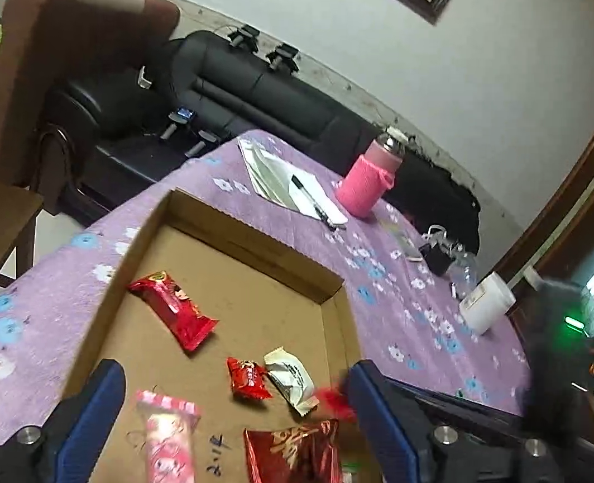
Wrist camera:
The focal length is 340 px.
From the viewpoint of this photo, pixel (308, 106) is 149.8 cm away.
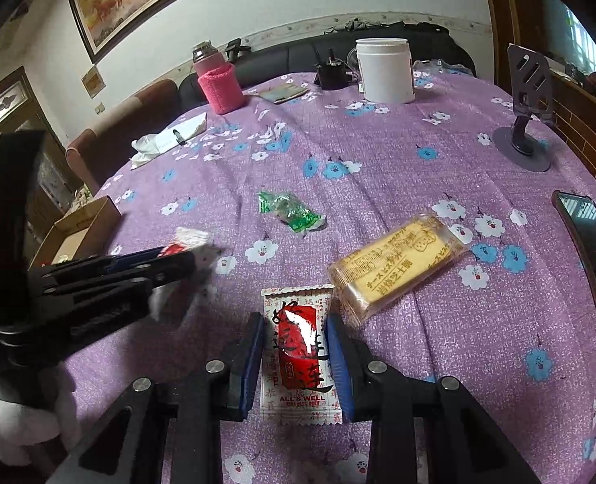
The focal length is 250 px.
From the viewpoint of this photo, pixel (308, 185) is 22.0 cm away.
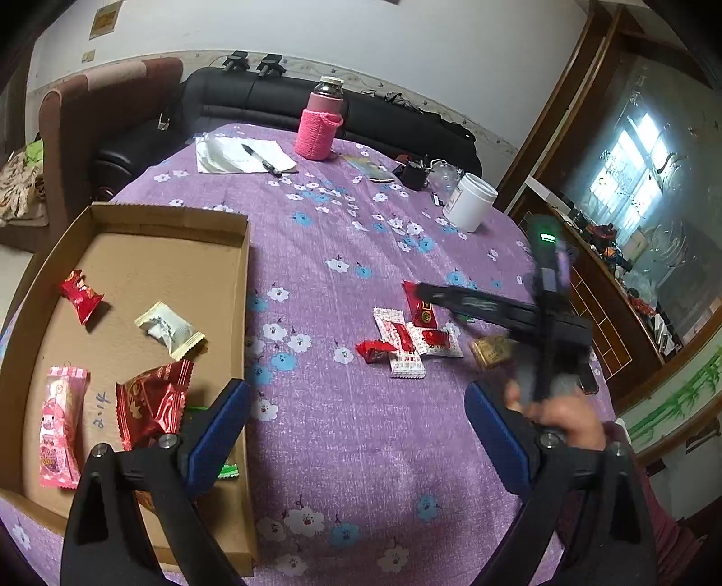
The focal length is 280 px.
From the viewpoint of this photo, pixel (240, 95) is 104.3 cm away.
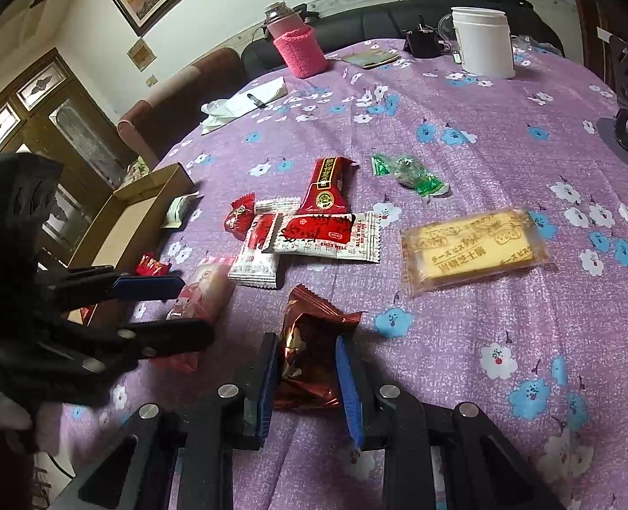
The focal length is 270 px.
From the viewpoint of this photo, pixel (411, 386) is 10.6 cm away.
